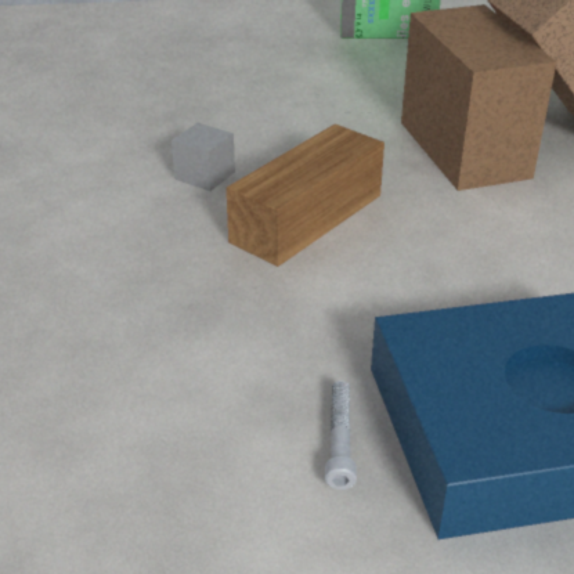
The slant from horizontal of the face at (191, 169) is 90°.
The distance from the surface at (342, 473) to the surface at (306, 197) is 17.1 cm.
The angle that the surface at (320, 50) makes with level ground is 0°.
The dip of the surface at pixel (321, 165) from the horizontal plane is 0°.
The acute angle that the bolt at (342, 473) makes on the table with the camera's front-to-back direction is 2°.
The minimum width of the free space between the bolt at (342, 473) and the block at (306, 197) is 10.1 cm.
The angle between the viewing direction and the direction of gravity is 53°.
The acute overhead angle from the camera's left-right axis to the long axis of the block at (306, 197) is 50°.
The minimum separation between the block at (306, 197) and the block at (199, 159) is 4.5 cm.
